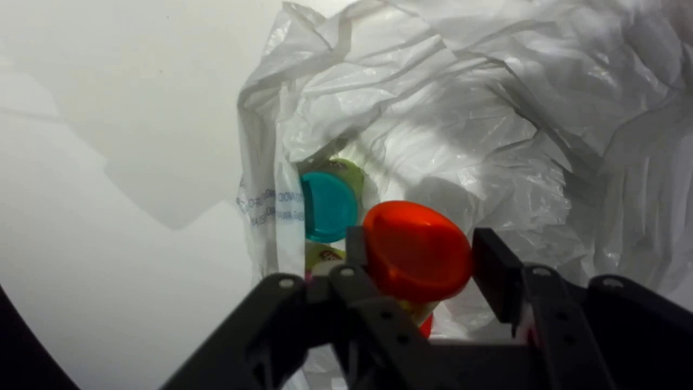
How far away does the teal-lidded tub sit from the point where this was shot? Round it.
roughly 26 centimeters
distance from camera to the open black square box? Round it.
no open black square box visible
